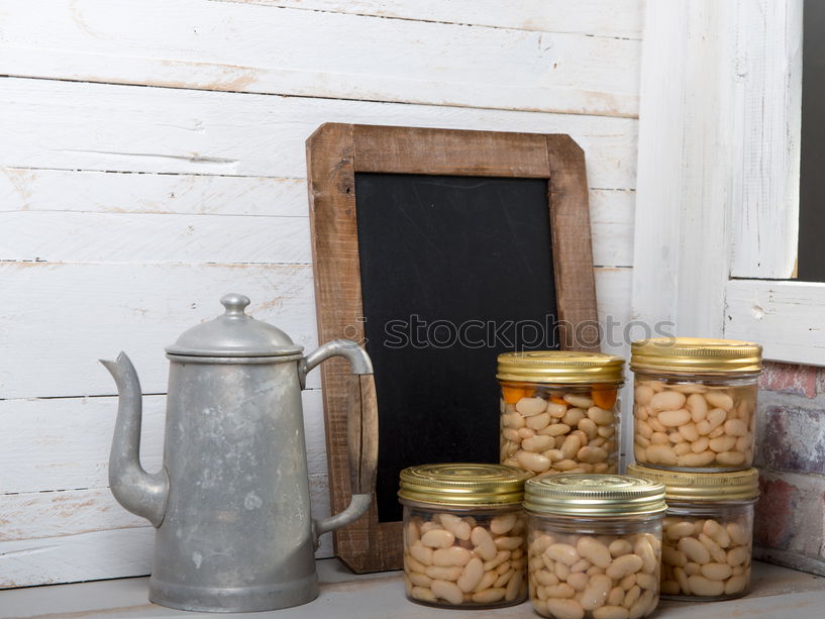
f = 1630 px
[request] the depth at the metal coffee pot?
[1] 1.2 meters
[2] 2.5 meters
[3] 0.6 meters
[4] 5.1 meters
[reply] [1] 1.2 meters
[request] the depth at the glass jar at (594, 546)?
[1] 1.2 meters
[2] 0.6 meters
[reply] [1] 1.2 meters
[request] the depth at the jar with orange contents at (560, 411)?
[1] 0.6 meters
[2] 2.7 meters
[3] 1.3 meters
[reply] [3] 1.3 meters
